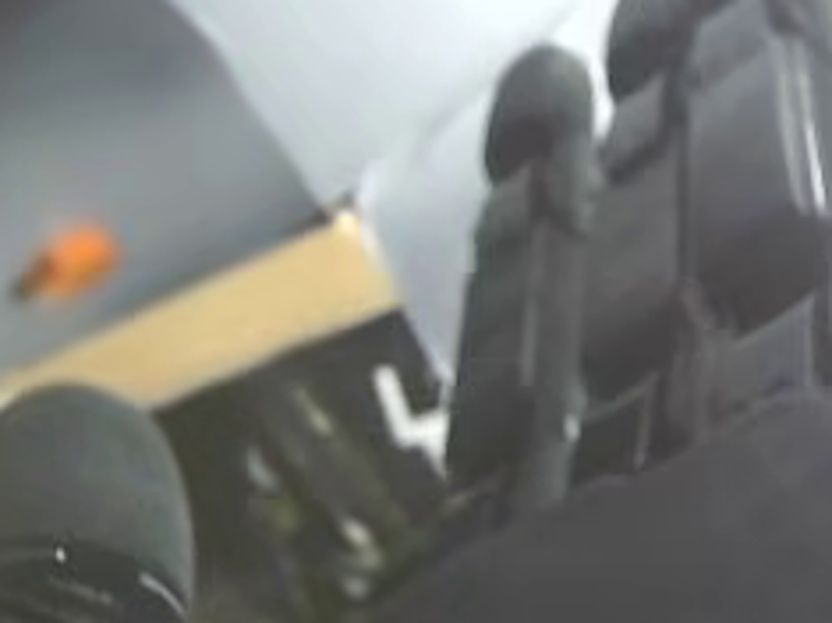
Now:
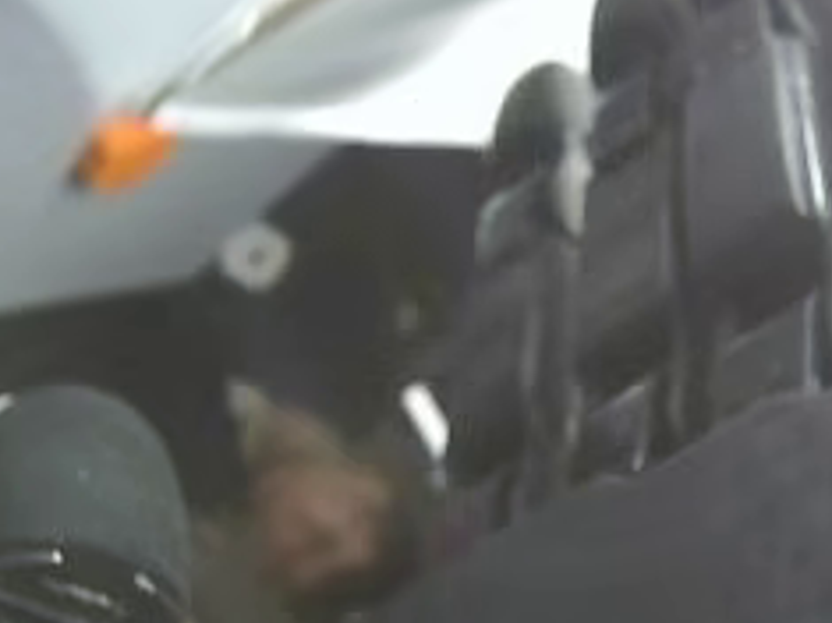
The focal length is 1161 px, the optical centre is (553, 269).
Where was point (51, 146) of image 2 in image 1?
[7, 258]
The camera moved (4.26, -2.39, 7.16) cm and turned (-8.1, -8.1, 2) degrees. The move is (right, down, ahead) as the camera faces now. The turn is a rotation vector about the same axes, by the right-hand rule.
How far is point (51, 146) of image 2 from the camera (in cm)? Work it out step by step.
In image 1: (7, 258)
Lens distortion: small
Without the rotation = (7, 258) rotated by (8.1, 8.1, -2) degrees = (189, 113)
Shift in x = 189 - 51 = 138 px
Pixels from centre = 189 - 553 = -364 px
Depth = (focal length × move right - pixels from centre × move ahead) / shift = (1161 × 4.26 - (-364) × 7.16) / 138 = (4945.86 - (-2606.24)) / 138 = 7552.1 / 138 = 54.7 cm
